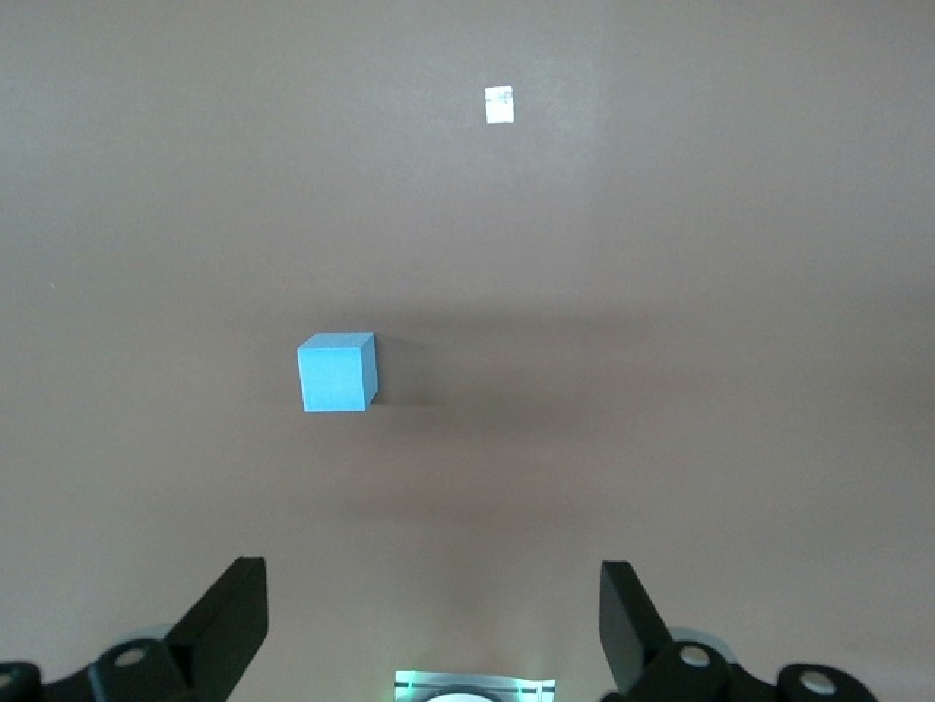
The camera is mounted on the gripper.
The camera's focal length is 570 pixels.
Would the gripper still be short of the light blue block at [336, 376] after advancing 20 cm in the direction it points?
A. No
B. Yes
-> B
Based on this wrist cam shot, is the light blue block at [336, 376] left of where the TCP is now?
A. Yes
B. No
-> A
